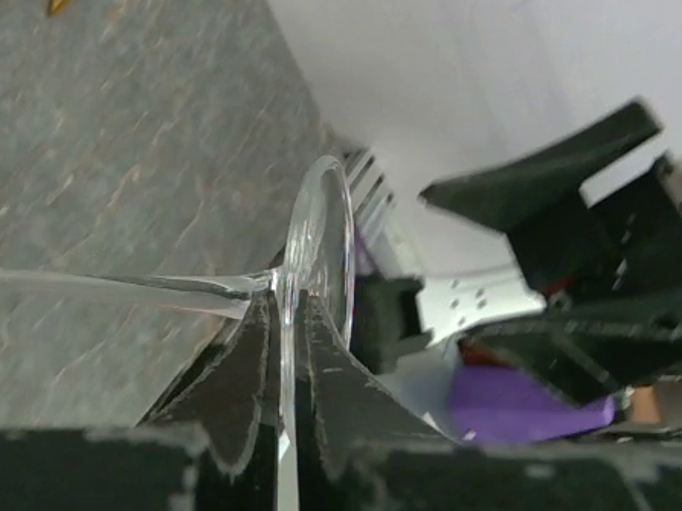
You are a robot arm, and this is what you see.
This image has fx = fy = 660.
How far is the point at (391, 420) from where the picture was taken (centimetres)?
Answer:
8.0
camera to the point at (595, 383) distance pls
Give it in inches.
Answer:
12.5
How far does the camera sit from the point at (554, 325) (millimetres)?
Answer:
290
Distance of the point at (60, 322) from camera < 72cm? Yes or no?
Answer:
yes
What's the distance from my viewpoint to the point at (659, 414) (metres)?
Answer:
1.500
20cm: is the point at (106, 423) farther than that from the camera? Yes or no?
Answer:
yes
